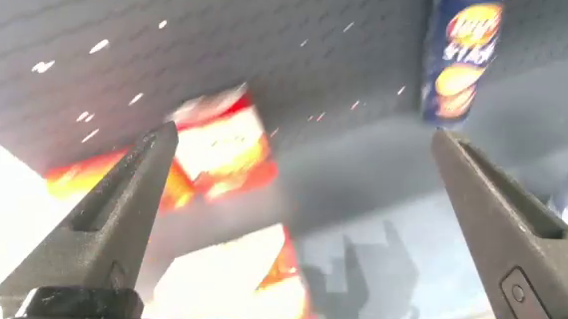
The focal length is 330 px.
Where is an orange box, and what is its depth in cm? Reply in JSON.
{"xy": [224, 145], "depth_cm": 40.3}
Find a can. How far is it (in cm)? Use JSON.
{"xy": [463, 32], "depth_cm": 35.5}
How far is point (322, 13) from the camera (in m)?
0.38
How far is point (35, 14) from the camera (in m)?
0.30
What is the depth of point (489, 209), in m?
0.09
